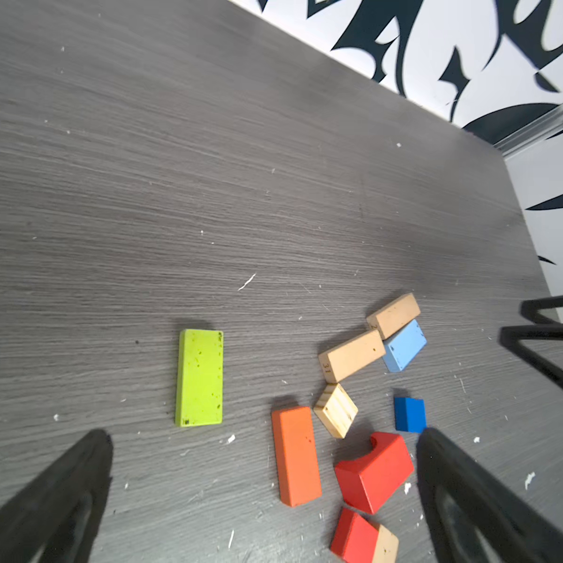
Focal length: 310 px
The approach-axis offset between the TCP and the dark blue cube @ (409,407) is 16 cm.
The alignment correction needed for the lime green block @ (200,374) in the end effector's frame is 4 cm left and 7 cm down.
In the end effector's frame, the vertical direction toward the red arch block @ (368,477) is down.
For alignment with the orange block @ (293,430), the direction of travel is right.
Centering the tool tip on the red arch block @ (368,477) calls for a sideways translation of 9 cm right.
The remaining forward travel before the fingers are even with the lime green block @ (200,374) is 11 cm.
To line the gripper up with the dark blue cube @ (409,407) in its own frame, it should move 15 cm right and 17 cm down.
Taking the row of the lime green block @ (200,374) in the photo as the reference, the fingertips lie below it.
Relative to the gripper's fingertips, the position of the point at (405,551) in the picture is lower.
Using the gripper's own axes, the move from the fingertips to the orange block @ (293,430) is 3 cm right, 13 cm down and 10 cm forward.
